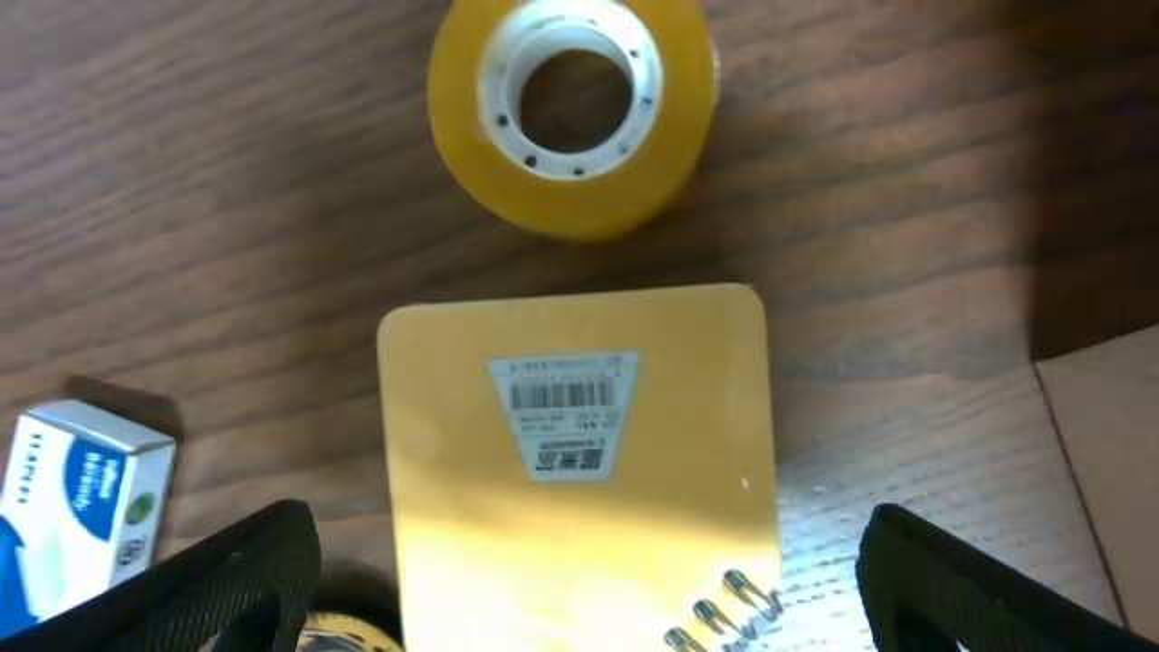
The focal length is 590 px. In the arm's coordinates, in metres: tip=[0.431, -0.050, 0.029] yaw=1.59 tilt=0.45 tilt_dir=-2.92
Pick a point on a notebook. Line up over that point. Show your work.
Notebook: at (576, 451)
Spot straight below the gripper: (589, 492)
Error right in the image ≈ -0.002 m
Error up in the image ≈ 0.009 m
Image right, in the arm's axes = (cos(yaw), sin(yaw)) = (cos(1.59), sin(1.59)) = (-0.019, 1.000)
Image up, in the arm's axes = (-sin(yaw), cos(yaw)) = (-1.000, -0.019)
Move = error right × image right + error up × image up = -0.002 × (-0.019, 1.000) + 0.009 × (-1.000, -0.019) = (-0.009, -0.002) m
Target = tip + move = (0.431, -0.050) + (-0.009, -0.002) = (0.422, -0.052) m
Distance to move = √((-0.009)² + (-0.002)²) = 0.009 m
Already lined up (within 0.02 m)? 0.009 < 0.02, so yes
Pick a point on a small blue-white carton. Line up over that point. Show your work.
Small blue-white carton: at (84, 489)
Spot straight below the gripper: (589, 492)
Error right in the image ≈ -0.110 m
Error up in the image ≈ -0.003 m
Image right, in the arm's axes = (cos(yaw), sin(yaw)) = (cos(1.59), sin(1.59)) = (-0.019, 1.000)
Image up, in the arm's axes = (-sin(yaw), cos(yaw)) = (-1.000, -0.019)
Move = error right × image right + error up × image up = -0.110 × (-0.019, 1.000) + (-0.003) × (-1.000, -0.019) = (0.005, -0.110) m
Target = tip + move = (0.431, -0.050) + (0.005, -0.110) = (0.436, -0.160) m
Distance to move = √(0.005² + (-0.110)²) = 0.110 m
Already lined up (within 0.02 m)? 0.110 ≥ 0.02, so no
